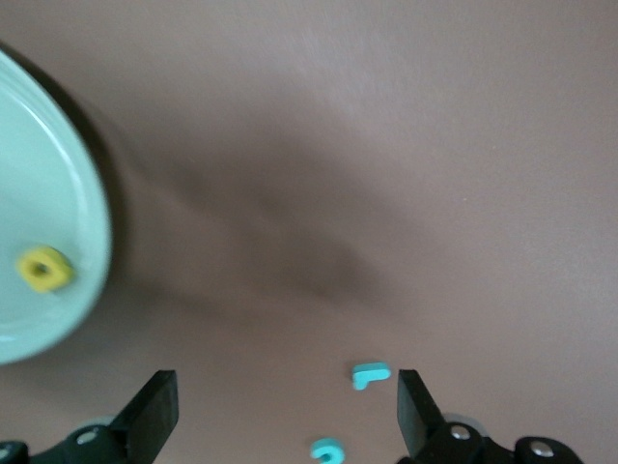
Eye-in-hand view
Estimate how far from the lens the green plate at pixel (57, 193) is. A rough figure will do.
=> 21 cm.
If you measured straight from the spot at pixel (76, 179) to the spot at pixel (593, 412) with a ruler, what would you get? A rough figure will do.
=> 40 cm.
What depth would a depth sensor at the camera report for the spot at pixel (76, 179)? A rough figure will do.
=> 21 cm.
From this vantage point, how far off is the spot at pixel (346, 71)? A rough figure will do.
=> 20 cm.
